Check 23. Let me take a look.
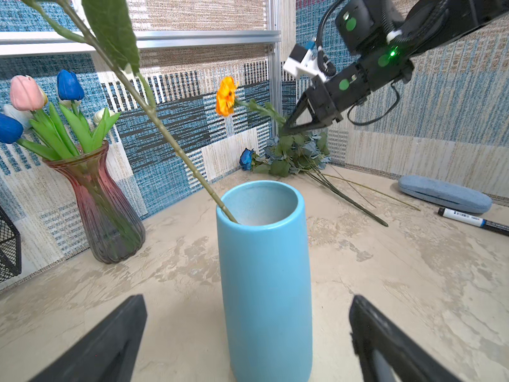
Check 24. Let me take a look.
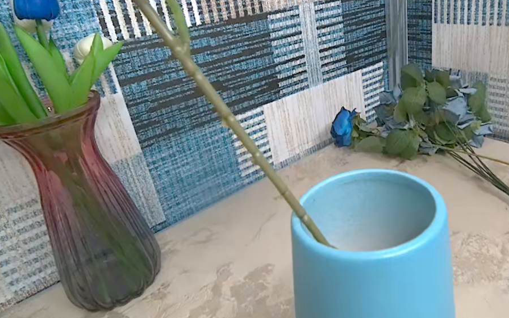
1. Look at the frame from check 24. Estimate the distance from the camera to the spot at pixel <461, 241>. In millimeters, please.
433 mm
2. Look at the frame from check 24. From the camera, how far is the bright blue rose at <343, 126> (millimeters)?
692 mm
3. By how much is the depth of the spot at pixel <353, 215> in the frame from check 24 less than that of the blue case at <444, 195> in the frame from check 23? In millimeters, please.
282 mm
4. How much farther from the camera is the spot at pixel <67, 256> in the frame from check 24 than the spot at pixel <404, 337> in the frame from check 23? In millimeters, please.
389 mm
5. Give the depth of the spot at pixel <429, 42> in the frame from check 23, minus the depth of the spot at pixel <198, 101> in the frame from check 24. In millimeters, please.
-365 mm
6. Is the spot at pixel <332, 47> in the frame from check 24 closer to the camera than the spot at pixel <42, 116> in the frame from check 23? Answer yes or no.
no
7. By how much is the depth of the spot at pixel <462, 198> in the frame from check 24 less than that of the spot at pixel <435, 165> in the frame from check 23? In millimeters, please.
80 mm
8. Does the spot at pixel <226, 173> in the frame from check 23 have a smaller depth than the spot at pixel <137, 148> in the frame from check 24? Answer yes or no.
no
